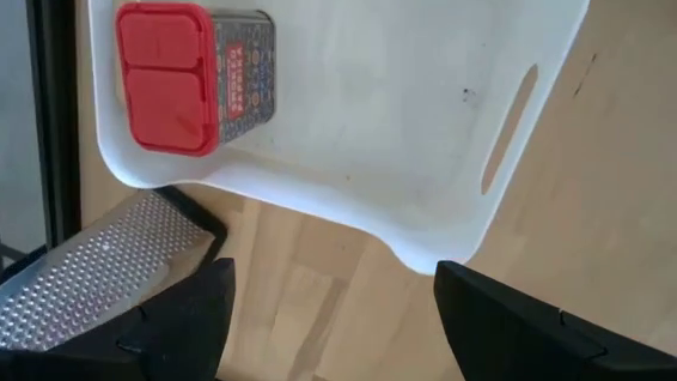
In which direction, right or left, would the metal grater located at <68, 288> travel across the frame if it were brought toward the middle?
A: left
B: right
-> B
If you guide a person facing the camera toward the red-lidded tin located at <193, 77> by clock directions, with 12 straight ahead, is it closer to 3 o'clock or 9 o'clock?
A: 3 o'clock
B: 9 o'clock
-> A
